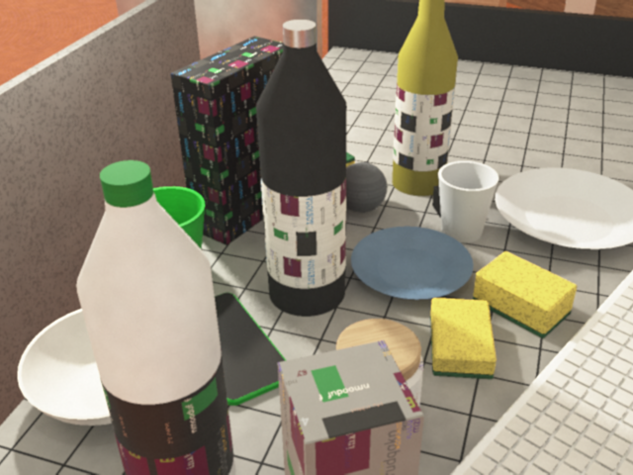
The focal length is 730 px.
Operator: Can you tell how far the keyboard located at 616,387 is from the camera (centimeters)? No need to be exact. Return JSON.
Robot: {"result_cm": 69}
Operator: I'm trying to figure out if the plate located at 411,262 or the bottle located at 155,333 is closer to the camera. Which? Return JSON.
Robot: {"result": "bottle"}
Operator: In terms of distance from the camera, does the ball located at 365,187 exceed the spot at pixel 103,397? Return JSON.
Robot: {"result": true}
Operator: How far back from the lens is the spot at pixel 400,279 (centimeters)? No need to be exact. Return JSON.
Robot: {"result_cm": 85}
